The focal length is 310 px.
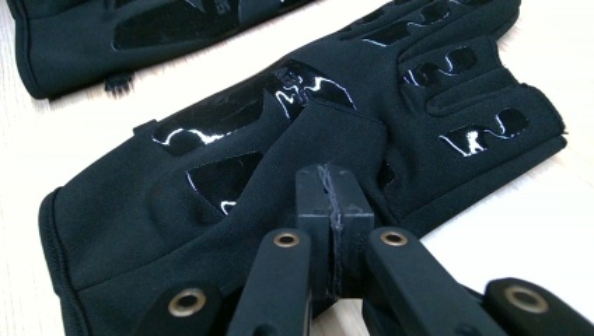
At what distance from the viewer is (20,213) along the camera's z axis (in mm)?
134

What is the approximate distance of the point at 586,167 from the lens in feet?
0.39

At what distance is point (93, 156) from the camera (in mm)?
144

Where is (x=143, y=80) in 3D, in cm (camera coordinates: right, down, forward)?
(-8.3, -4.8, 16.5)

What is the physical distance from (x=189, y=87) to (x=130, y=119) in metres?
0.03

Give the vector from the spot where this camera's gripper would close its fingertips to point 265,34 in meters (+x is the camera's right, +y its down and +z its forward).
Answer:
(-0.026, -0.082, 0.060)

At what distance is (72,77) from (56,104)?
1.7 cm

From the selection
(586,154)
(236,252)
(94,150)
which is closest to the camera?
(236,252)

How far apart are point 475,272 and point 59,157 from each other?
18.7cm

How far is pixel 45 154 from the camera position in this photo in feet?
0.48

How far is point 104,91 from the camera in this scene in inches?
6.46

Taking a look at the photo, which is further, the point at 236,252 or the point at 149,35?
the point at 149,35

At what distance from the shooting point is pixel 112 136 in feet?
0.49

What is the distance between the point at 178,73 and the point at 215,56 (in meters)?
0.02

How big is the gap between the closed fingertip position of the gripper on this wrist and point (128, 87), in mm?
123

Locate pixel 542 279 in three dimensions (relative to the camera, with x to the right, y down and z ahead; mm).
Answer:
(85, 38, 104)

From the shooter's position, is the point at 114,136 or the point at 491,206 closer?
the point at 491,206

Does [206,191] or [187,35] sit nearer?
[206,191]

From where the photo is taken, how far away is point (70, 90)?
0.548ft

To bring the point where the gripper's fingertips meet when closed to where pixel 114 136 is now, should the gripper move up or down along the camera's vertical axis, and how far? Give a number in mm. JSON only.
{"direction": "up", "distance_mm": 22}

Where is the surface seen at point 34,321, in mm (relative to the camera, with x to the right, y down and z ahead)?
(-84, 49, 98)

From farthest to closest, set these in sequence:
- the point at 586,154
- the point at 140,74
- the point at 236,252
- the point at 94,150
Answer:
the point at 140,74 → the point at 94,150 → the point at 586,154 → the point at 236,252

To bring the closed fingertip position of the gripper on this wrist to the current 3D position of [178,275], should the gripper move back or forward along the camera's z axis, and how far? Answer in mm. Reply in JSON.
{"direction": "back", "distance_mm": 18}

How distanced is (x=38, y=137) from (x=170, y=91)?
0.07m

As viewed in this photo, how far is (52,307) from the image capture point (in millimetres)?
98

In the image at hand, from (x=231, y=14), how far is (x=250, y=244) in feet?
0.46

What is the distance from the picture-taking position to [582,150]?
0.12 meters
